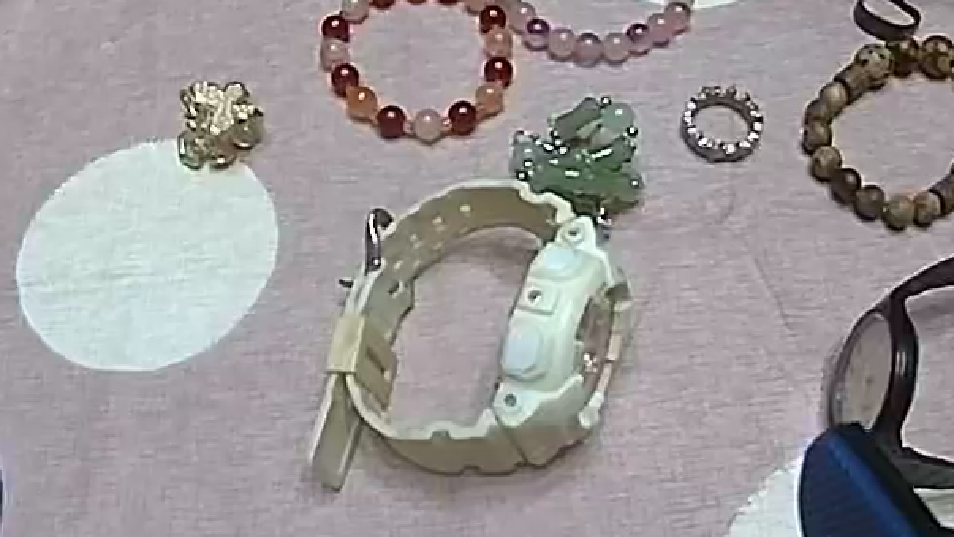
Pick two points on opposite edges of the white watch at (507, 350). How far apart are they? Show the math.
Physical size ≈ 6.2 cm
Opposite edges: (337, 320), (613, 370)
Apparent size = √((613 − 337)² + (370 − 320)²) = 280 px
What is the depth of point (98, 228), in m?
0.255
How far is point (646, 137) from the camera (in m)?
0.256
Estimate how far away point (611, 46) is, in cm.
27.0
